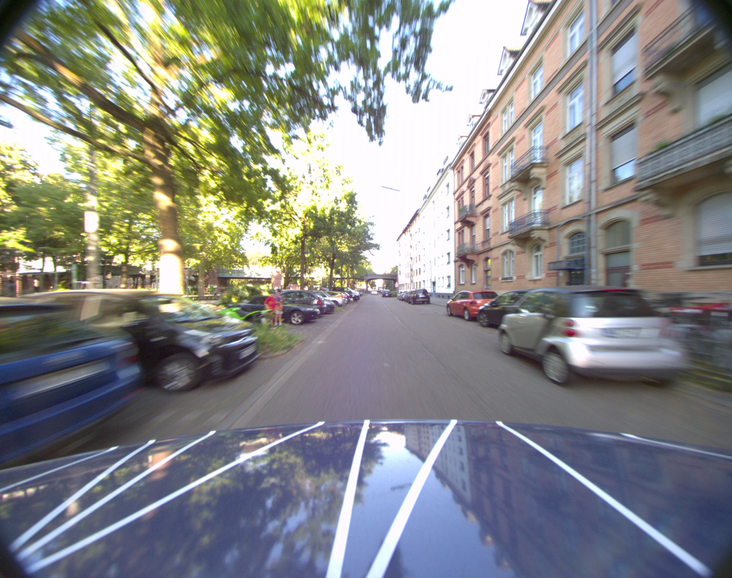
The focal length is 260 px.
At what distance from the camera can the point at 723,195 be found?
24.0 feet

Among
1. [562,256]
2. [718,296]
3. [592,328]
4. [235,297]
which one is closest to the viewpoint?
[592,328]

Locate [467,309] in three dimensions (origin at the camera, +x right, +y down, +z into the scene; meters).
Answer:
(4.59, 0.79, 11.78)

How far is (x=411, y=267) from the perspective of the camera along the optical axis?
5956 centimetres

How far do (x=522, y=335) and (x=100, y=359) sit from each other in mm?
6008

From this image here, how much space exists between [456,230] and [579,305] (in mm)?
28153

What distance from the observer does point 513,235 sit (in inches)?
646

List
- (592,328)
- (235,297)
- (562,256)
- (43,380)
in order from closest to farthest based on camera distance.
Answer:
(43,380) < (592,328) < (562,256) < (235,297)

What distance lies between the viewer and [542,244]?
15.0 metres

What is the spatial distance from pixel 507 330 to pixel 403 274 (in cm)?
7069

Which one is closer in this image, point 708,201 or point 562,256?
point 708,201

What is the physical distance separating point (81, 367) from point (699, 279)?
13728 mm

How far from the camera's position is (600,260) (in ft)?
36.7

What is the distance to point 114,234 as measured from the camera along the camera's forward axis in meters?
14.2

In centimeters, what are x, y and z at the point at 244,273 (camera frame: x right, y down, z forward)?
(-2960, -436, 6207)

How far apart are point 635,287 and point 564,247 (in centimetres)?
411

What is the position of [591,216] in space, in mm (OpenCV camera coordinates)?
(9982, -3360, 11434)

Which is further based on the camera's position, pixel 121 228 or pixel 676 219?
pixel 121 228

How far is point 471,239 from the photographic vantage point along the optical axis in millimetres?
25639

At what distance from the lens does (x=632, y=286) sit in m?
9.80

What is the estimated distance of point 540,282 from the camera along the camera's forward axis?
49.6 feet

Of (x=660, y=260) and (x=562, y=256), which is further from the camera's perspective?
(x=562, y=256)

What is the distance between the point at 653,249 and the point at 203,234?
2260 cm
